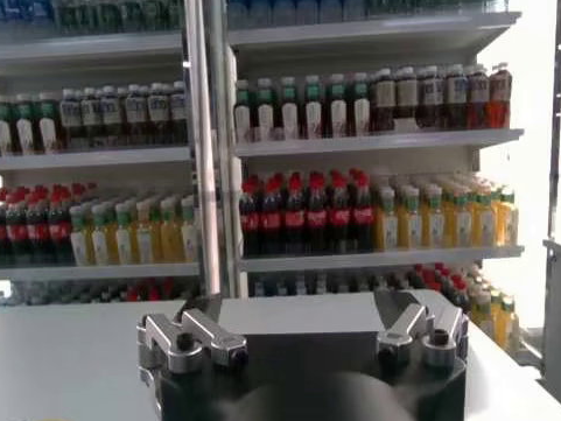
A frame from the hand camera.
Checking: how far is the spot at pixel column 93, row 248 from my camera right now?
The depth is 125.7 centimetres.
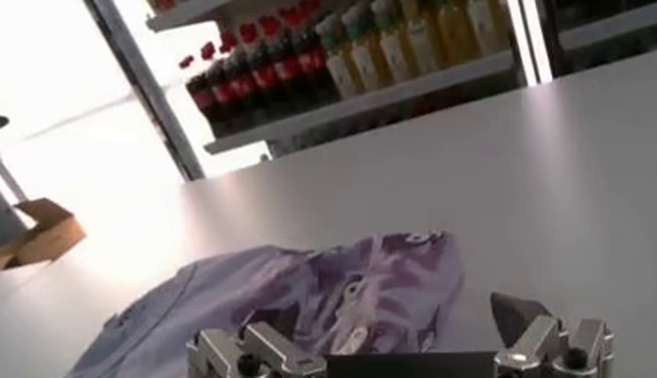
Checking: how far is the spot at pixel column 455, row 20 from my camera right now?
The depth is 109.4 centimetres.
